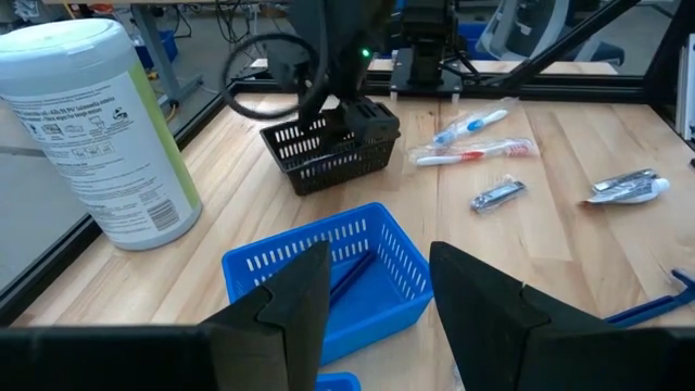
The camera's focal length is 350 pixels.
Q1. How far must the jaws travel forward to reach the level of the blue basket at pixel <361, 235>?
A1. roughly 22.1 centimeters

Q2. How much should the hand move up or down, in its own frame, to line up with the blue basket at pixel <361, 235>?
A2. 9.8 centimeters down

